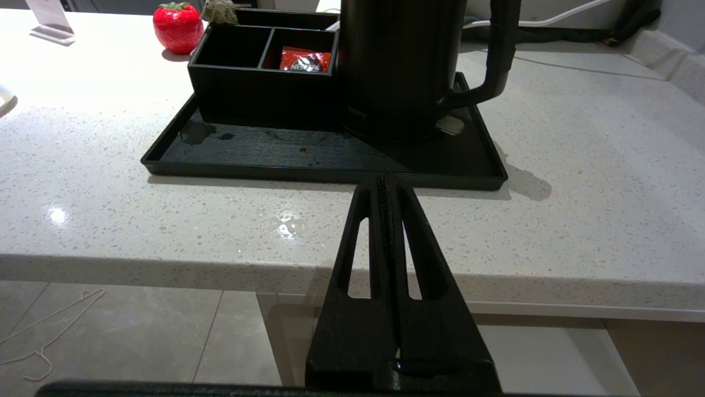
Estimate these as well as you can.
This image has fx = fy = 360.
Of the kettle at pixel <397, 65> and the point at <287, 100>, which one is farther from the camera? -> point at <287, 100>
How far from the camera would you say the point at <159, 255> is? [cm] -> 28.3
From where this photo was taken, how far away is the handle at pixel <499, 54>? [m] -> 0.303
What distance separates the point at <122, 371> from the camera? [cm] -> 103.4
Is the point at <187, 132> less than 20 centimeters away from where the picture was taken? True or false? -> false
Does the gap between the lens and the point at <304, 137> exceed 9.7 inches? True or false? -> true
